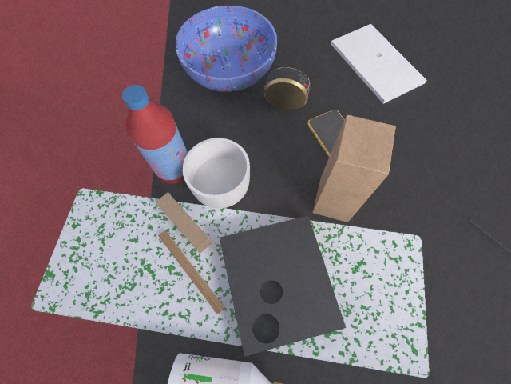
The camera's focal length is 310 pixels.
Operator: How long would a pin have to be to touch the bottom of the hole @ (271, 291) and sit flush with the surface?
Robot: 1.9 cm
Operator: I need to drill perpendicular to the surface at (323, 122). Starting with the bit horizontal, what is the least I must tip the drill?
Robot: 90°
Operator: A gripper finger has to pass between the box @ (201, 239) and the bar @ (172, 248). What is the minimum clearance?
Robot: 1.7 cm
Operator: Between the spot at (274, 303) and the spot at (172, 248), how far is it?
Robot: 18.6 cm
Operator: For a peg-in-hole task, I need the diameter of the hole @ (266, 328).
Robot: 3.9 cm
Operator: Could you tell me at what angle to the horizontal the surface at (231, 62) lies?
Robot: 0°
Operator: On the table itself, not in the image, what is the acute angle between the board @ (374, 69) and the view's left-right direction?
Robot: 61°
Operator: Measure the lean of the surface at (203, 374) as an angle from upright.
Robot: 59°
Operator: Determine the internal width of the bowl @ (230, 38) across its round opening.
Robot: 18.8 cm
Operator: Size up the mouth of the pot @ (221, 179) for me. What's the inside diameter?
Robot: 10.2 cm
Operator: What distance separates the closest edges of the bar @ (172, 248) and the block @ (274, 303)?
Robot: 1.5 cm
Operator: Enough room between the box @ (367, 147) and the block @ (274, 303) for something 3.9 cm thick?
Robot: no
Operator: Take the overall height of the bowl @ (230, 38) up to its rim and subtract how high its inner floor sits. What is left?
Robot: 7.5 cm
